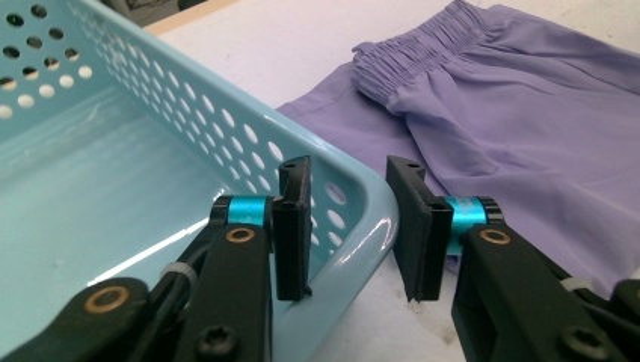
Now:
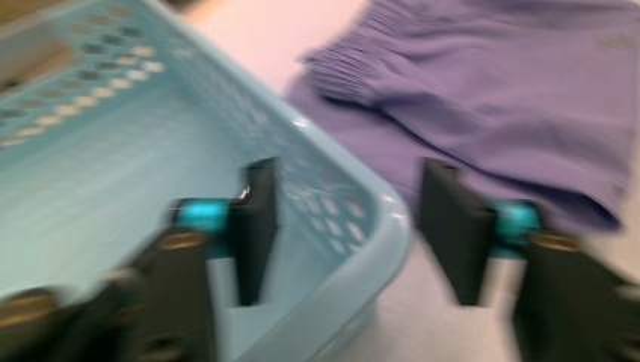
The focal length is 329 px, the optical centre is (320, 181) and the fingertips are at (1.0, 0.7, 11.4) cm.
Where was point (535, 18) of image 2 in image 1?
[619, 76]
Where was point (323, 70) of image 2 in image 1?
[365, 65]
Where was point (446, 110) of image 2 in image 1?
[457, 144]
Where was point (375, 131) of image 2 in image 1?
[388, 140]
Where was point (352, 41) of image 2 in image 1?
[408, 46]
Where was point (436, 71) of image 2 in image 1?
[478, 101]
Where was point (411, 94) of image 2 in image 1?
[431, 116]
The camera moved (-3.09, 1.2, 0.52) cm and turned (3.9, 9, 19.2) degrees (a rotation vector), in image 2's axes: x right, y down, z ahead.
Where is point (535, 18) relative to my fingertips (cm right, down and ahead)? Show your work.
Same point in image 1: (619, 76)
Lens distortion: small
With the camera's turn undone = (619, 76) rotated by (-3.9, -9, -19.2) degrees = (492, 37)
Shift in x = 492 − 535 = -43 px
Pixels from centre = 492 − 320 = 172 px
Depth = (focal length × move right − pixels from centre × move ahead) ÷ shift = (329 × (-3.09) − 172 × 0.52) ÷ (-43) = (-1016.61 − 89.44) ÷ (-43) = -1106.05 ÷ (-43) = 25.7 cm
Right of the camera ≈ 17.0 cm
Down from the camera ≈ -12.8 cm
From the fingertips = (right, down, depth) − fingertips = (17.0, -12.8, 25.7) − (1.0, 0.7, 11.4) = (16.0, -13.5, 14.3) cm
Between the fingers? no
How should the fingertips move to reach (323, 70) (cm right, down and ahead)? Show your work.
Same point in image 1: (365, 65)
Lens distortion: small
With the camera's turn undone = (365, 65) rotated by (-3.9, -9, -19.2) degrees = (278, 90)
Shift in x = 278 − 323 = -45 px
Pixels from centre = 278 − 320 = -42 px
Depth = (focal length × move right − pixels from centre × move ahead) ÷ shift = (329 × (-3.09) − (-42) × 0.52) ÷ (-45) = (-1016.61 − (-21.84)) ÷ (-45) = -994.77 ÷ (-45) = 22.1 cm
Right of the camera = (x − centre x) × depth ÷ focal length = (323 − 320) × 22.1 ÷ 329 = 0.2 cm
Down from the camera = (y − centre y) × depth ÷ focal length = (70 − 181) × 22.1 ÷ 329 = -7.5 cm
From the fingertips = (right, down, depth) − fingertips = (0.2, -7.5, 22.1) − (1.0, 0.7, 11.4) = (-0.8, -8.2, 10.7) cm
Between the fingers? no
